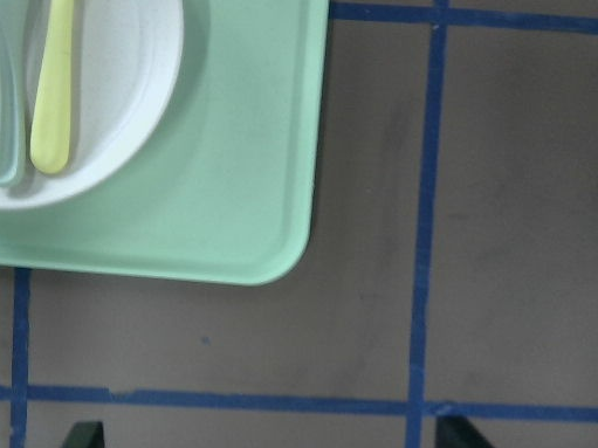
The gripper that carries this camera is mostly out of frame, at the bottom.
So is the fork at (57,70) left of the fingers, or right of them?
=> left
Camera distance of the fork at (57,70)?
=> 30.8 centimetres
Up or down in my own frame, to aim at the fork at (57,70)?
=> up
